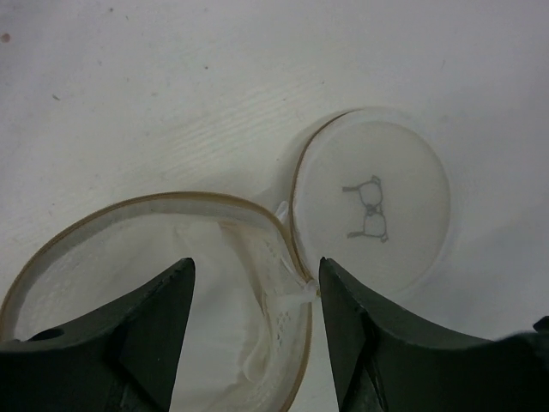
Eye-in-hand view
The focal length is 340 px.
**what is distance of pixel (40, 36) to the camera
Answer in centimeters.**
22.5 centimeters

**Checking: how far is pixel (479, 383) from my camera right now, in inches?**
1.7 inches

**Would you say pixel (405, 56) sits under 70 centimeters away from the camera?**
yes

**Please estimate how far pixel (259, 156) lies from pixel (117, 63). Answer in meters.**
0.120 meters

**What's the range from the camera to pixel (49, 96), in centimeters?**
22.9 centimeters

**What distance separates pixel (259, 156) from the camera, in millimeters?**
262 millimeters

